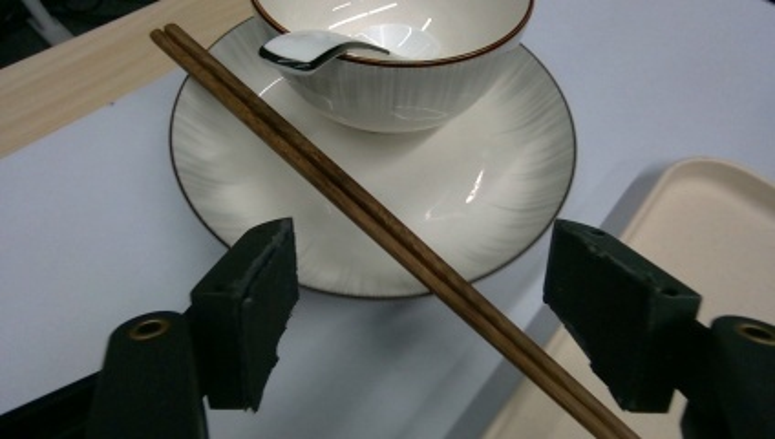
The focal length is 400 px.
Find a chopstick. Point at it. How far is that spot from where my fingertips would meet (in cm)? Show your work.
Where the fingertips would meet: at (421, 246), depth ≈ 11.4 cm
Chopstick: at (530, 361), depth ≈ 12.6 cm
Ahead = object depth - fingertip depth = 12.6 - 11.4 = 1.2 cm
Right of the fingertips ≈ 3.6 cm
Down from the fingertips ≈ 3.8 cm
Distance = √(ahead² + right² + down²) = √(1.2² + 3.6² + 3.8²) = 5.4 cm
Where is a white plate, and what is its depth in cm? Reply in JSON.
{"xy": [472, 178], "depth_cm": 19.6}
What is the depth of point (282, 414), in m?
0.148
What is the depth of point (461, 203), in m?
0.189
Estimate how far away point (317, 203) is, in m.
0.185
